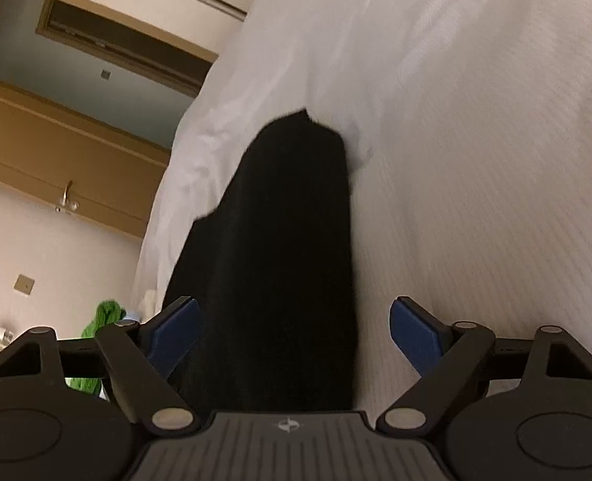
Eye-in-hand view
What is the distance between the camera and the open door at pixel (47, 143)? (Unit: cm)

It's roughly 192.5 cm from the lens.

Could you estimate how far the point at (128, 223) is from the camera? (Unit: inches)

The point at (128, 223) sits about 78.6 in away.

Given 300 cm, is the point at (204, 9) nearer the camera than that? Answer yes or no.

yes

